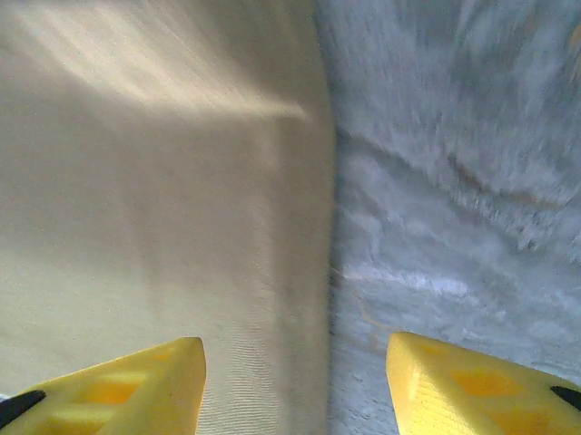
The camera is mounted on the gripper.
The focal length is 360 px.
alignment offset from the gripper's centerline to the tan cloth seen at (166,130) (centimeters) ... 5.7 left / 4.0 up
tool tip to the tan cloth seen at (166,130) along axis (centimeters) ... 9.1
